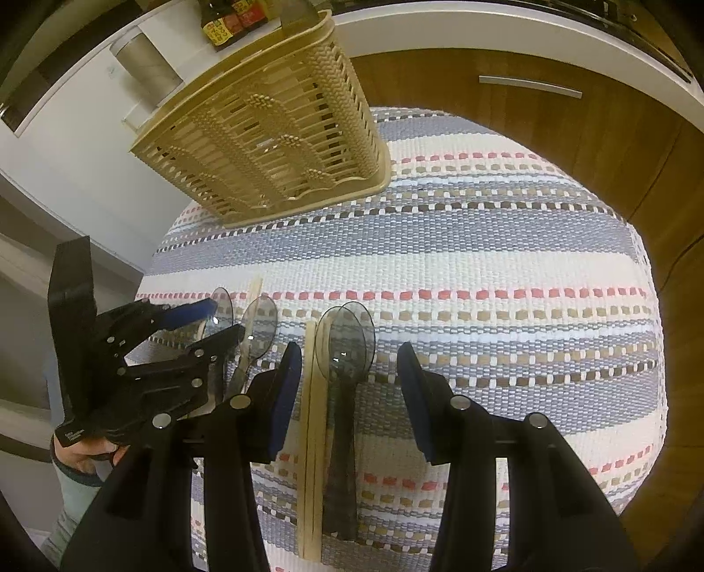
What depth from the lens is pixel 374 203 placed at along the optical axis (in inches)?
8.27

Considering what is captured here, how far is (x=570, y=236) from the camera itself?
14.5 centimetres

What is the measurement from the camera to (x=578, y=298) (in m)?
0.132

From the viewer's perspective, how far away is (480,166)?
0.618 ft

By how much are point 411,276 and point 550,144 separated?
0.331 metres

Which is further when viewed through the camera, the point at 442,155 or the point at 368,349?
the point at 442,155

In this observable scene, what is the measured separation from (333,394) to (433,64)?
0.348 metres

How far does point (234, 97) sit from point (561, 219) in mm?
234

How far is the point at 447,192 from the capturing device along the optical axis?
191 millimetres

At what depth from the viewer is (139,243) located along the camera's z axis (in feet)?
1.420

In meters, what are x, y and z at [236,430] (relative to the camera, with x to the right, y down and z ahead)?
(-0.032, 0.041, 0.064)

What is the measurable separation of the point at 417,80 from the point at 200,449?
0.376 m

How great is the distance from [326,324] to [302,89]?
15.4cm

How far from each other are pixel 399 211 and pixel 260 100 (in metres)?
0.127

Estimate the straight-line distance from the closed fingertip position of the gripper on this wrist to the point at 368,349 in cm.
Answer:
4.5

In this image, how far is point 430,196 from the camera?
0.639 feet

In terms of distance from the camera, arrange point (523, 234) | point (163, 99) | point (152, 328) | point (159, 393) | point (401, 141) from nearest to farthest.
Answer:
point (159, 393) → point (523, 234) → point (152, 328) → point (401, 141) → point (163, 99)

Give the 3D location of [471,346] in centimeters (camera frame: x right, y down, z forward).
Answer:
(7.3, 3.6, 15.1)

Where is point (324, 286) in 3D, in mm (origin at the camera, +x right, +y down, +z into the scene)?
(-19, 0, 200)

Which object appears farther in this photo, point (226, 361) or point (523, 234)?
point (226, 361)

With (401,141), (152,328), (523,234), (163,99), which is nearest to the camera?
(523,234)

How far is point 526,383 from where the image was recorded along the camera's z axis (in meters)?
0.131

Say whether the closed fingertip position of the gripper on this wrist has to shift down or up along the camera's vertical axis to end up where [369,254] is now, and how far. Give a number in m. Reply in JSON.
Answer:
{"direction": "up", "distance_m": 0.060}

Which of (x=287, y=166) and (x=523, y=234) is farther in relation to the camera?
(x=287, y=166)

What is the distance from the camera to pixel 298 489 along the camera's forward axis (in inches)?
5.93

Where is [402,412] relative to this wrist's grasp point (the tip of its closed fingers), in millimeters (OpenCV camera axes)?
(31, 40, 22)

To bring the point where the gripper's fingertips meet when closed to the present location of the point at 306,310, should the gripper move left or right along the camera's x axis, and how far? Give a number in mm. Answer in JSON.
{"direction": "left", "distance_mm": 34}
